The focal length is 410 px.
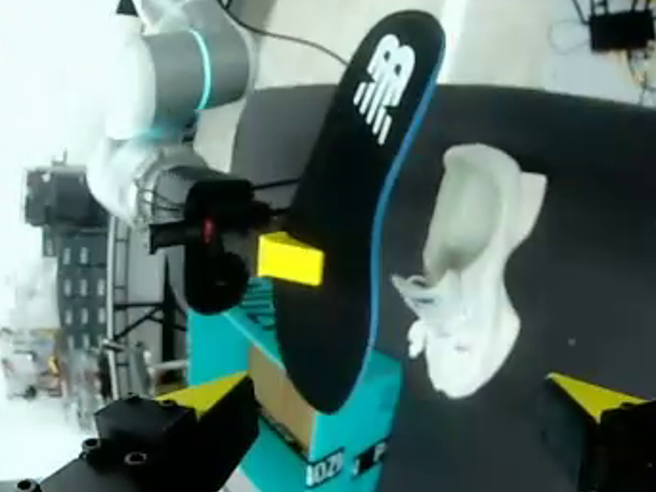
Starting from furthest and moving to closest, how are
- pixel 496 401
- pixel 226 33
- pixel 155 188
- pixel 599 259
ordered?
1. pixel 496 401
2. pixel 226 33
3. pixel 599 259
4. pixel 155 188

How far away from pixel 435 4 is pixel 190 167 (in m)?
1.527

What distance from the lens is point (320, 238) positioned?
0.238 meters

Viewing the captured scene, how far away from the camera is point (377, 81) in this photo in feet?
0.678

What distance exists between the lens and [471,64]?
1.309m

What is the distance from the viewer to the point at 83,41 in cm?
221.9

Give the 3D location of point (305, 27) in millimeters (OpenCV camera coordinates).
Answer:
(-177, -1254, 2108)

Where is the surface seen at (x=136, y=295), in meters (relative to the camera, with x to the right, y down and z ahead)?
(-1.650, 0.429, 3.173)

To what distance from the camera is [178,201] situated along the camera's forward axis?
290mm

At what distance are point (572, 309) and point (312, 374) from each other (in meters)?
0.294

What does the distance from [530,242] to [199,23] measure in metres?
0.452

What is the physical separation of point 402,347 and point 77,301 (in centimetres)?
268.5

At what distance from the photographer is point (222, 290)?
32.5cm

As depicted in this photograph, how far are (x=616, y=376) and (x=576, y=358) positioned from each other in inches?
2.03

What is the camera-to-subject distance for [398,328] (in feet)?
1.844

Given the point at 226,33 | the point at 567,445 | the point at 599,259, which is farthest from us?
the point at 226,33

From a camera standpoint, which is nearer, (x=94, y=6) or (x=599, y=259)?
(x=599, y=259)

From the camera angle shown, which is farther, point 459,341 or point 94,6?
point 94,6

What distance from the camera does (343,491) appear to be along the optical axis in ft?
1.769

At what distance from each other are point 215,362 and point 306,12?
81.22 inches

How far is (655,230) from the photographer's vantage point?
30.5cm

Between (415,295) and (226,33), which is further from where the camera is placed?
(226,33)

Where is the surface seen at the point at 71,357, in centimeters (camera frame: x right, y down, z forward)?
(-211.4, 89.5, 271.4)
